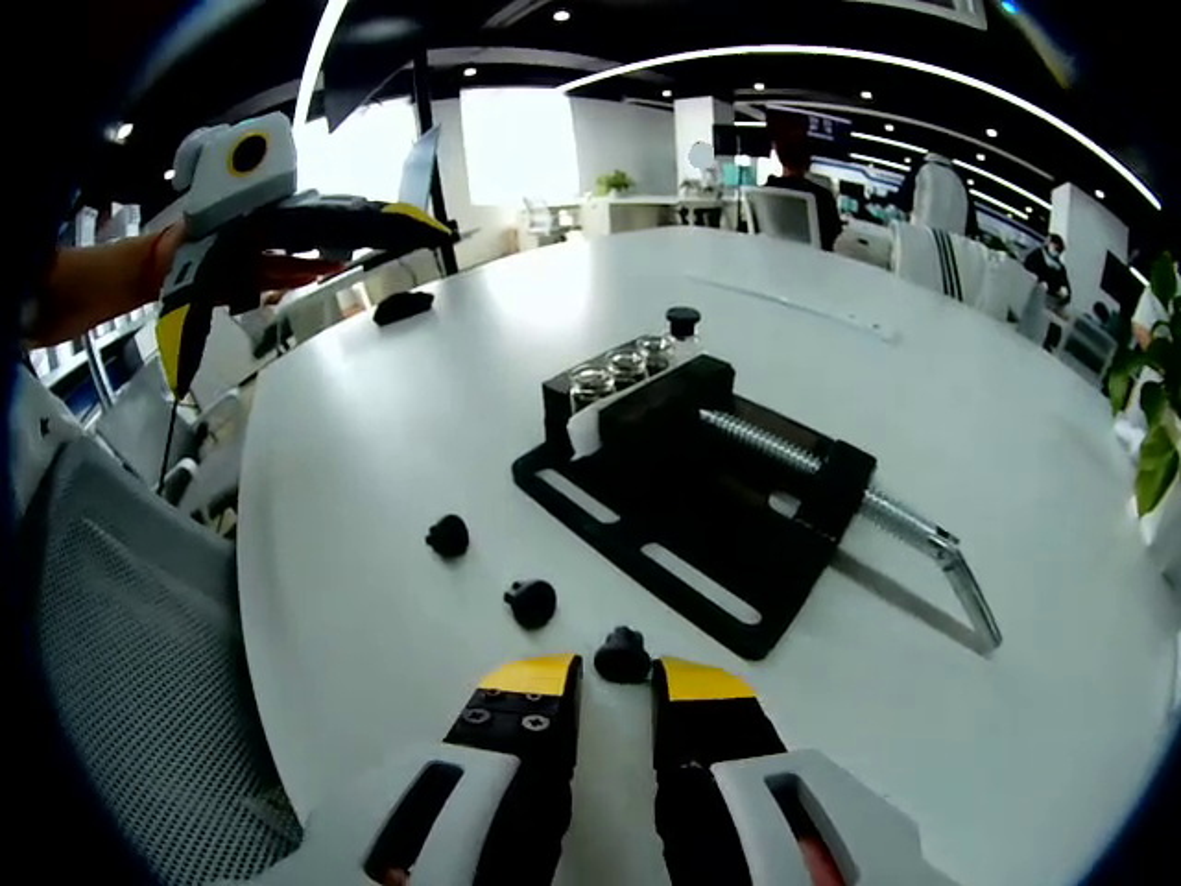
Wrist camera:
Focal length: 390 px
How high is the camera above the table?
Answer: The camera is at 5.3 inches.
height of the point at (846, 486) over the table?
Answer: Its height is 1.6 inches.
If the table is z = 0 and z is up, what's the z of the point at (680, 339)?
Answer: Its height is 2.1 inches.
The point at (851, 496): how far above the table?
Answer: It's 1.5 inches up.
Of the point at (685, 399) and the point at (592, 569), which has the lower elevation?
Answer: The point at (592, 569) is lower.
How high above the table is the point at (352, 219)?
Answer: It's 5.9 inches up.
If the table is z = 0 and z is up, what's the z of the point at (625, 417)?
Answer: It's 1.7 inches up.
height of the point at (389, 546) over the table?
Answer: Its height is 0.0 inches.
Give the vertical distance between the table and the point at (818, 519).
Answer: Its height is 1.0 inches.
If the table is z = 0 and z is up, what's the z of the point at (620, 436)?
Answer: Its height is 1.5 inches.
